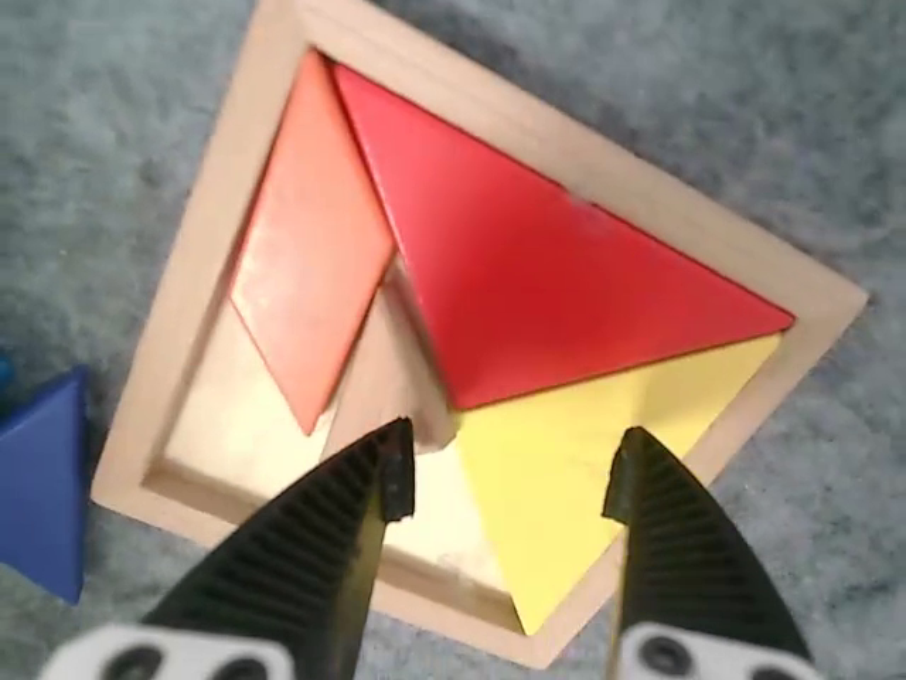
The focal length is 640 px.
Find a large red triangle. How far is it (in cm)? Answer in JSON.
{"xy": [540, 282], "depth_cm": 12.6}
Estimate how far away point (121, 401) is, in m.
0.140
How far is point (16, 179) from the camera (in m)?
0.128
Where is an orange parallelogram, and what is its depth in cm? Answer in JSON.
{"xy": [310, 241], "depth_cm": 12.6}
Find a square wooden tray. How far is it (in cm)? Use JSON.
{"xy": [214, 257], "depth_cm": 12.7}
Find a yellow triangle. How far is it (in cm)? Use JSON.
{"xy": [595, 452], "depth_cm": 14.4}
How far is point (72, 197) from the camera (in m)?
0.129
